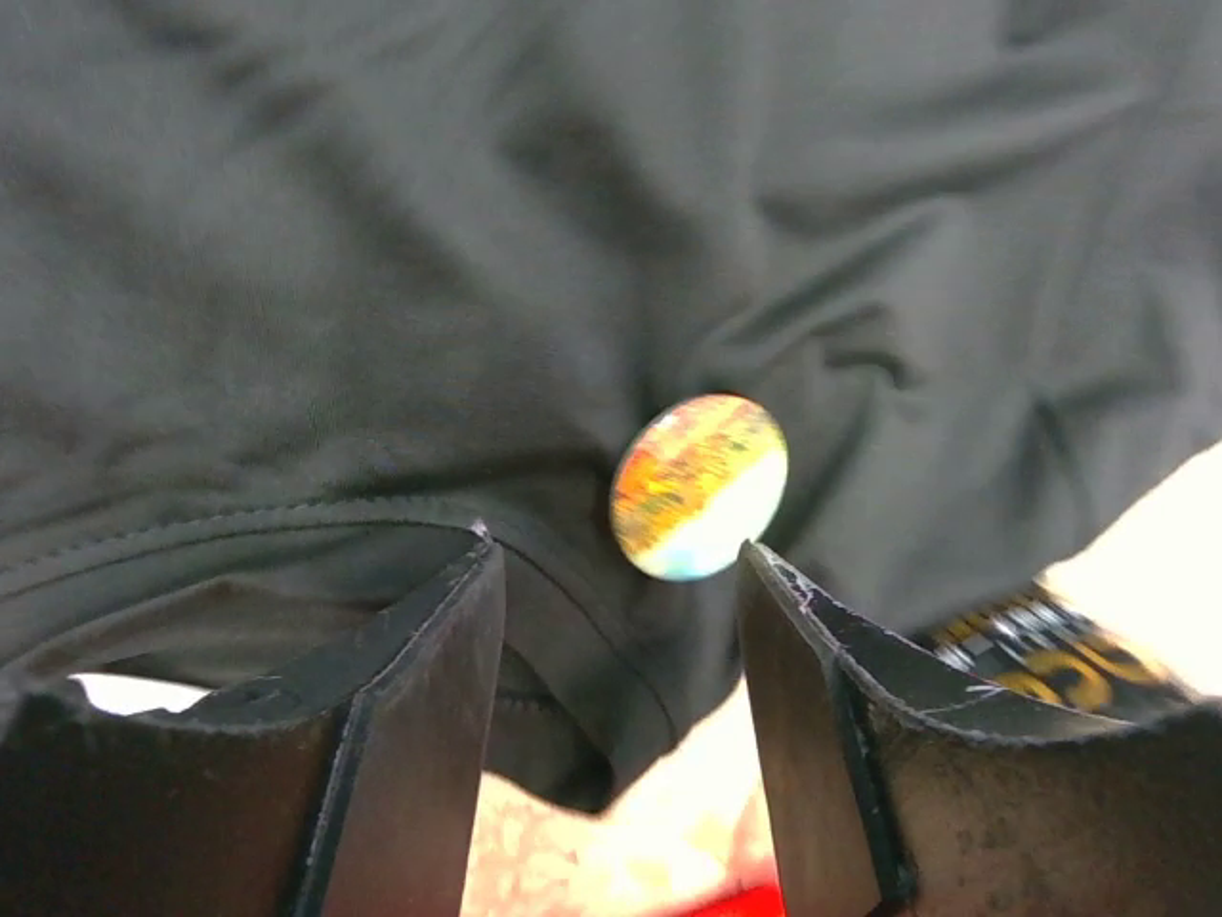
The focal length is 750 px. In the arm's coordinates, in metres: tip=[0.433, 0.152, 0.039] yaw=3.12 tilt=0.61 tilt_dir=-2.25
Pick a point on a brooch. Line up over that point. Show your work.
Brooch: at (699, 486)
Going straight down, the gripper lands at: (589, 524)
Offset right in the image ≈ 0.021 m
Offset up in the image ≈ 0.009 m
Image right, in the arm's axes = (cos(yaw), sin(yaw)) = (cos(3.12), sin(3.12)) = (-1.000, 0.022)
Image up, in the arm's axes = (-sin(yaw), cos(yaw)) = (-0.022, -1.000)
Move = offset right × image right + offset up × image up = 0.021 × (-1.000, 0.022) + 0.009 × (-0.022, -1.000) = (-0.021, -0.009) m
Target = tip + move = (0.433, 0.152) + (-0.021, -0.009) = (0.412, 0.143) m
Length of the move = √((-0.021)² + (-0.009)²) = 0.023 m
Lined up before the move (within 0.02 m)? 0.023 ≥ 0.02, so no
